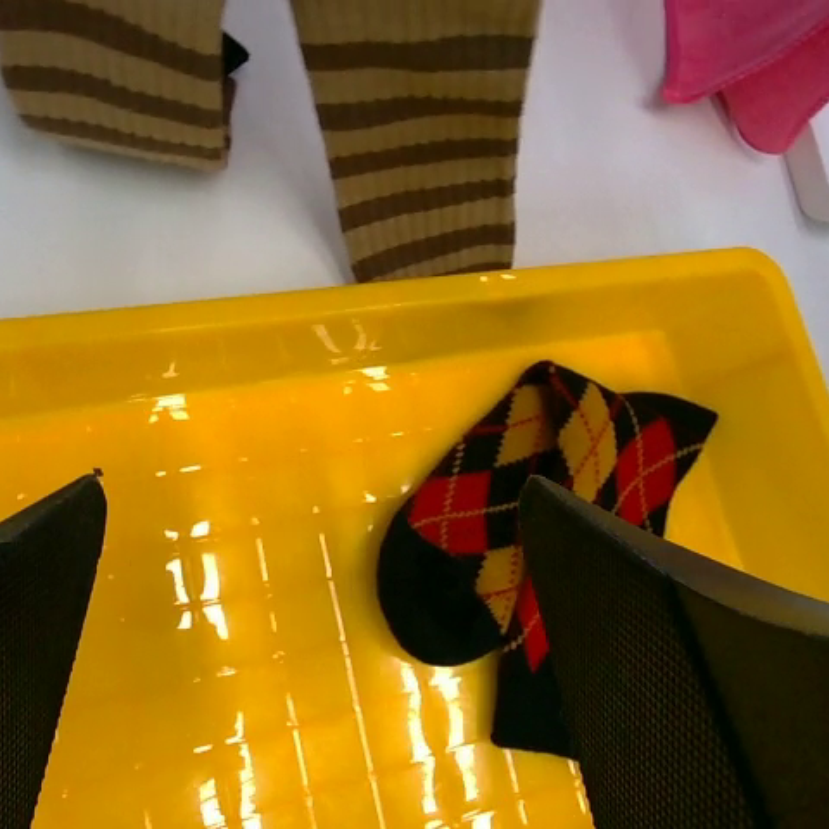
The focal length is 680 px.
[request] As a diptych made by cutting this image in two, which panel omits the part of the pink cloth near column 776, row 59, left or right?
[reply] Left.
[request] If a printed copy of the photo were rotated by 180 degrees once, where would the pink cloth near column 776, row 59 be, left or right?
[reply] Left.
